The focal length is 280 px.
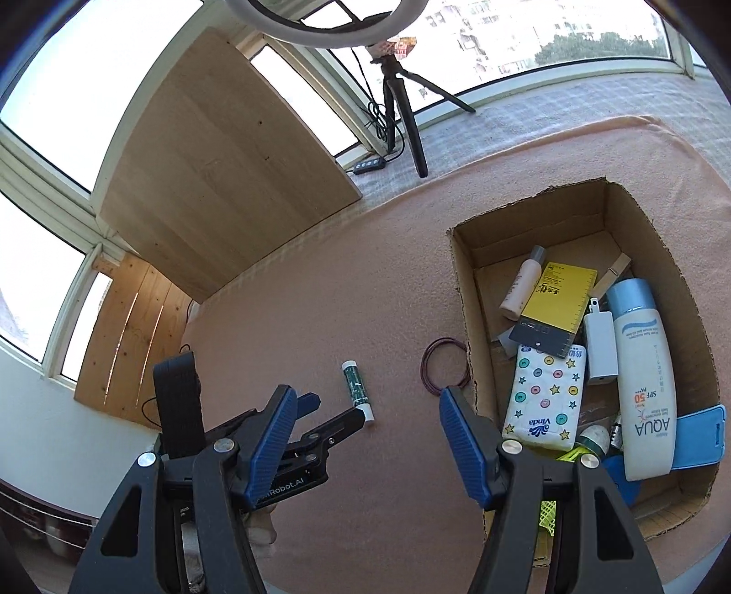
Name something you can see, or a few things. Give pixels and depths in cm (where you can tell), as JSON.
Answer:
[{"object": "tissue pack", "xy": [546, 393], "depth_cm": 15.8}, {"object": "sunscreen bottle", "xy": [642, 379]}, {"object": "box", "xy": [466, 293], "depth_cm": 20.9}, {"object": "yellow booklet", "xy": [555, 311], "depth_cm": 18.4}]

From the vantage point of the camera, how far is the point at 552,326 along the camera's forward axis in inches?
7.05

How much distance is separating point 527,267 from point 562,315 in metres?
0.052

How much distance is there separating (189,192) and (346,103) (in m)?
0.334

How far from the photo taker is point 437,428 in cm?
22.6

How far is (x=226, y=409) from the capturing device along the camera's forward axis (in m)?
0.421

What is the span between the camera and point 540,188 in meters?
0.255

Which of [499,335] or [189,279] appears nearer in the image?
[499,335]

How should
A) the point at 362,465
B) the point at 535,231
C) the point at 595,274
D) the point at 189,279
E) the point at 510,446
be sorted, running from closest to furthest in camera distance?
the point at 510,446
the point at 595,274
the point at 535,231
the point at 362,465
the point at 189,279

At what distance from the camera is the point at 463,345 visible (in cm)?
24.3

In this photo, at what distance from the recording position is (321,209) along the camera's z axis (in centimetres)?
46.3

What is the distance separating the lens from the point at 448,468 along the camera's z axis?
0.205 m

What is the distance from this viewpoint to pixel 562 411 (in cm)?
14.5

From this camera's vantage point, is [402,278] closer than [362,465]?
No

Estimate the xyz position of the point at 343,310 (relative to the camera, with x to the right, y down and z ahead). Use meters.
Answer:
(-0.029, -0.009, 0.353)

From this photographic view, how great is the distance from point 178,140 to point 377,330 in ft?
1.551

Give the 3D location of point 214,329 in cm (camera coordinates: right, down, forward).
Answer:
(-34.2, 2.7, 56.9)

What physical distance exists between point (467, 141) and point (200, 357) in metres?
0.683
